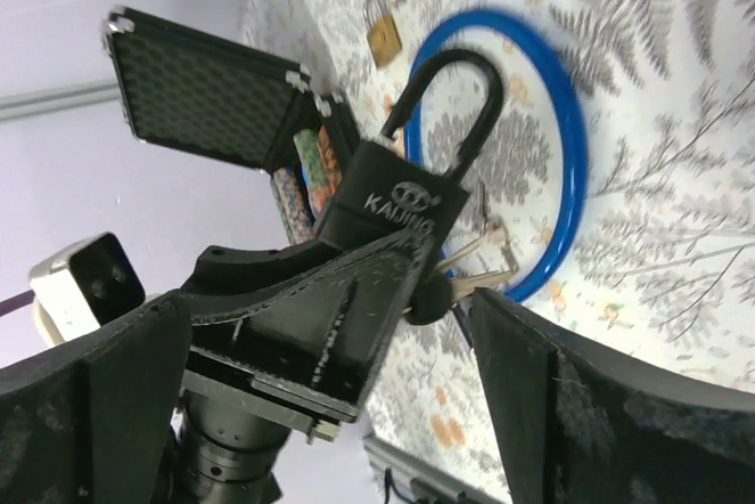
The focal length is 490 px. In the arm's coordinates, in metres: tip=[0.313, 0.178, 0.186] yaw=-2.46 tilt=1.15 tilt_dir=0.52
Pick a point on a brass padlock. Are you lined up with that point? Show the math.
Brass padlock: pixel (379, 22)
Where the gripper would land, going straight down: (726, 159)
Error right in the picture ≈ -0.283 m
Error up in the picture ≈ -0.028 m, ignoring height (the point only appears above the landing spot because of the viewpoint)
Picture right, in the arm's axes = (cos(yaw), sin(yaw)) = (cos(-2.46), sin(-2.46)) = (-0.777, -0.630)
Picture up, in the arm's axes = (-sin(yaw), cos(yaw)) = (0.630, -0.777)
Move = error right × picture right + error up × picture up = -0.283 × (-0.777, -0.630) + (-0.028) × (0.630, -0.777) = (0.202, 0.200) m
New position = tip + move = (0.313, 0.178) + (0.202, 0.200) = (0.515, 0.378) m
Distance to move = √(0.202² + 0.200²) = 0.284 m
Lined up (within 0.02 m)? 0.284 ≥ 0.02, so no
